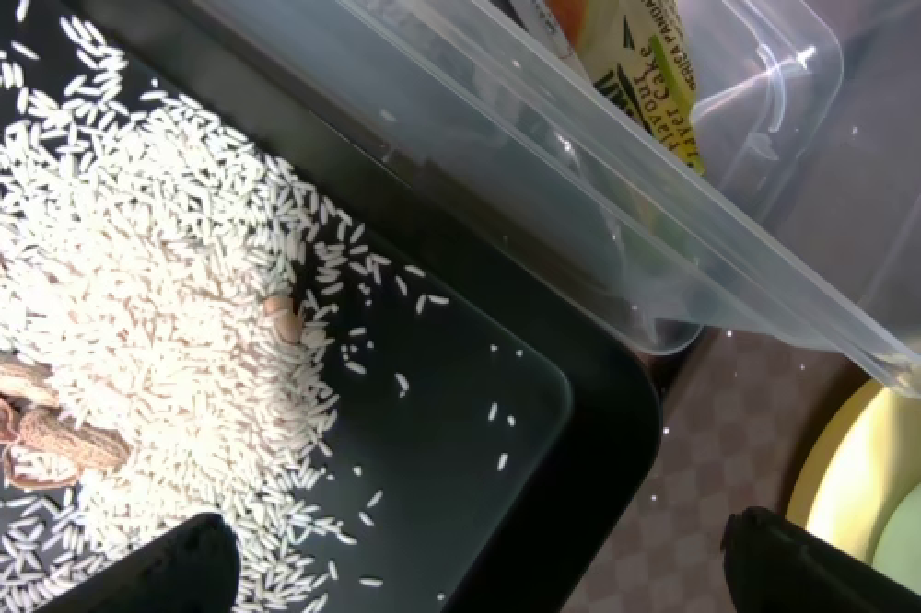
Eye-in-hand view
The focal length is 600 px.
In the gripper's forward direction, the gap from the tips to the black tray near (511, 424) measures 99 millimetres.
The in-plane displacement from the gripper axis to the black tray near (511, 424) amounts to 12 millimetres to the right and 45 millimetres down.
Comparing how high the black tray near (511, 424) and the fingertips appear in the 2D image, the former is higher.
